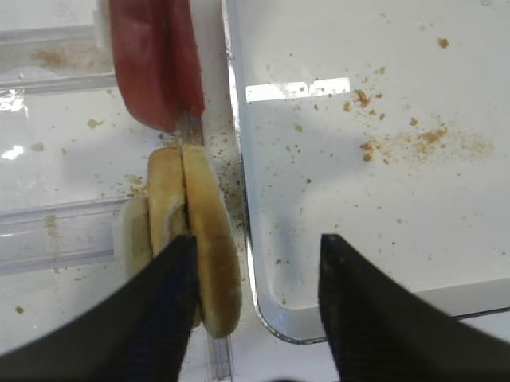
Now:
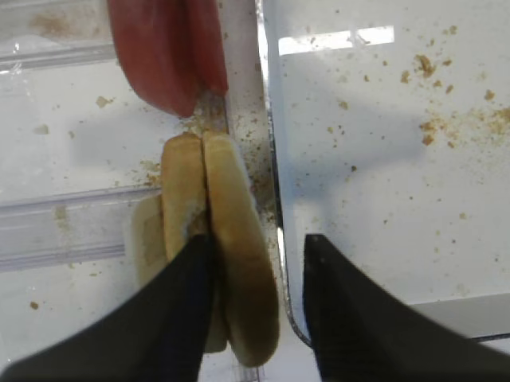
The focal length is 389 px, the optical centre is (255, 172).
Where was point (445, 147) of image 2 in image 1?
[381, 163]
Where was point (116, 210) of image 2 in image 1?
[101, 219]
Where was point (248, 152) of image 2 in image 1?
[219, 167]
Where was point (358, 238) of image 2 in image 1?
[314, 241]
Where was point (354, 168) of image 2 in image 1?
[309, 180]
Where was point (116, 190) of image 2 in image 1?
[102, 201]
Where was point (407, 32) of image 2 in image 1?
[346, 71]
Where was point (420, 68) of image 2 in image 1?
[358, 99]
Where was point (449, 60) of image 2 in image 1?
[381, 94]
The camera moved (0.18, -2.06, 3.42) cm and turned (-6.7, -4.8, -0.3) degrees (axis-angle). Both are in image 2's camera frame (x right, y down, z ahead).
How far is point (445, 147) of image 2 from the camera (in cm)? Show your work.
Same point in image 1: (381, 163)
Lens distortion: small
With the camera's turn undone = (381, 163) rotated by (6.7, 4.8, 0.3) degrees = (420, 117)
Parallax in y = 117 - 147 = -30 px
Pixels from centre = 117 - 172 = -55 px
Depth = (focal length × move down - pixels from centre × move ahead) / parallax = (389 × (-2.06) - (-55) × 3.42) / (-30) = (-801.34 - (-188.1)) / (-30) = -613.24 / (-30) = 20.4 cm
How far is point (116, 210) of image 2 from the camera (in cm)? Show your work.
Same point in image 1: (101, 219)
Lens distortion: small
With the camera's turn undone = (101, 219) rotated by (6.7, 4.8, 0.3) degrees = (138, 172)
Parallax in y = 172 - 210 = -38 px
Pixels from centre = 172 - 172 = 0 px
Depth = (focal length × move down - pixels from centre × move ahead) / parallax = (389 × (-2.06) - 0 × 3.42) / (-38) = (-801.34 - 0) / (-38) = -801.34 / (-38) = 21.1 cm
